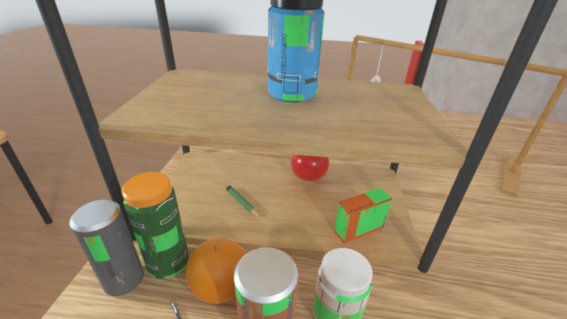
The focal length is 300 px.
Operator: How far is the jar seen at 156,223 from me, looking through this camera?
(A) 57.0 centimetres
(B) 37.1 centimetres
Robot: B
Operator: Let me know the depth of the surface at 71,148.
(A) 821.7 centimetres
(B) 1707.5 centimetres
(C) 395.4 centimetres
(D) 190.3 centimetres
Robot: D
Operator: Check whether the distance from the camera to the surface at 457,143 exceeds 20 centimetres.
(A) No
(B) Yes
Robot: B
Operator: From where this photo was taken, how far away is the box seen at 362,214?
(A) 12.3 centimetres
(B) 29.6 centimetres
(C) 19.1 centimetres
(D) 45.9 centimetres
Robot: D
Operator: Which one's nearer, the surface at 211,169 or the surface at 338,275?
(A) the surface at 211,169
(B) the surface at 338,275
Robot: B
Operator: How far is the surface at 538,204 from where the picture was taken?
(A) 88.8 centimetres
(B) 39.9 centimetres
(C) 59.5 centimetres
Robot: C
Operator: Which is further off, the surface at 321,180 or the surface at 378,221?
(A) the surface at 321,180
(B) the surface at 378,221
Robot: A
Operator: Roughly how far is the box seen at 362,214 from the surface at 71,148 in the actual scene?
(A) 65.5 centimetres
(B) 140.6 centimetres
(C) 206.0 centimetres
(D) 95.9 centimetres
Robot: C
